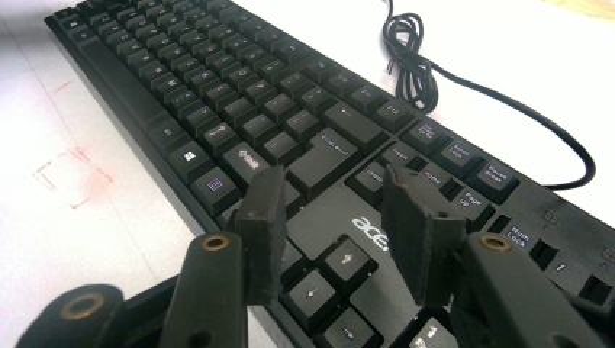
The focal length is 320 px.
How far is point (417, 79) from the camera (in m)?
0.206
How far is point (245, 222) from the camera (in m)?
0.073
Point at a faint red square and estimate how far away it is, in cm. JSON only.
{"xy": [71, 177], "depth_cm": 17.7}
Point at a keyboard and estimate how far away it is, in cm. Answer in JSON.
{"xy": [234, 103], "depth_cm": 18.0}
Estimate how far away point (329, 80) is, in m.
0.189
